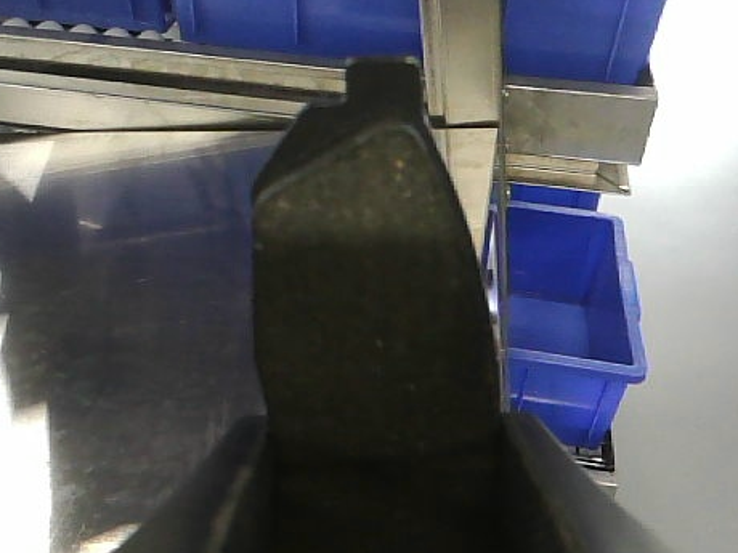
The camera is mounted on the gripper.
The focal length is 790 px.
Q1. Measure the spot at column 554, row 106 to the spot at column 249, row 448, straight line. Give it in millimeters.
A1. 658 millimeters

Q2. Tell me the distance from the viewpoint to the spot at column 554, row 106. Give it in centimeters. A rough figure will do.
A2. 71 centimeters

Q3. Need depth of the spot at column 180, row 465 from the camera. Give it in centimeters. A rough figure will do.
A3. 42 centimeters

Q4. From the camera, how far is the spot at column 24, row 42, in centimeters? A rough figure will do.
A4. 76 centimeters

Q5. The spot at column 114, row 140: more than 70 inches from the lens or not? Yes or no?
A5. no

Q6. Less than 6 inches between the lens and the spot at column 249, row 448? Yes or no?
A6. yes

